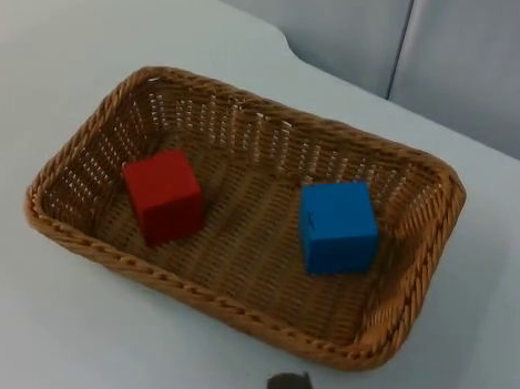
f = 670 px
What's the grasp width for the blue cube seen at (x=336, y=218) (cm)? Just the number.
5.6

